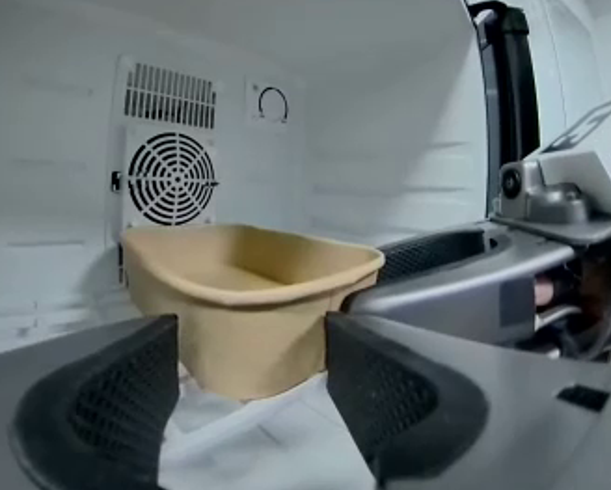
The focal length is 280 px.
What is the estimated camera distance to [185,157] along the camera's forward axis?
21.6 centimetres

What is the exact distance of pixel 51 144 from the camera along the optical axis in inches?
5.42

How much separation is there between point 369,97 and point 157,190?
0.769 feet

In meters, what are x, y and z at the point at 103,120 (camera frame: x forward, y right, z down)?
(0.162, -0.152, -0.090)

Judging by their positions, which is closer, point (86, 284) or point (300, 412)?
point (86, 284)

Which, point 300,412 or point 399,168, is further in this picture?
point 300,412

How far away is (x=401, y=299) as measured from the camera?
4.31 inches

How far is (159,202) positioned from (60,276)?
0.098 meters

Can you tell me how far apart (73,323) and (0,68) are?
20.0cm

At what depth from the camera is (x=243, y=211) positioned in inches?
11.33

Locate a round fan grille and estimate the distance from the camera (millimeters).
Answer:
(172, 174), 209 millimeters

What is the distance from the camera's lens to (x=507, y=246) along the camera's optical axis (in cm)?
12.3

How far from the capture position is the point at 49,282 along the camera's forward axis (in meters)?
0.158

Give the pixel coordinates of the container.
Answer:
(252, 285)

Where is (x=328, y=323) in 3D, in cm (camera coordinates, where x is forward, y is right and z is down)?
(10.1, 0.8, 2.7)

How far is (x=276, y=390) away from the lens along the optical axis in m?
0.103

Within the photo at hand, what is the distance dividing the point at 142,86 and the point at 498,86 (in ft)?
1.054

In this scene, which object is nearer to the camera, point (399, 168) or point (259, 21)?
point (259, 21)

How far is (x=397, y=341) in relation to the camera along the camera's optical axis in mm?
75
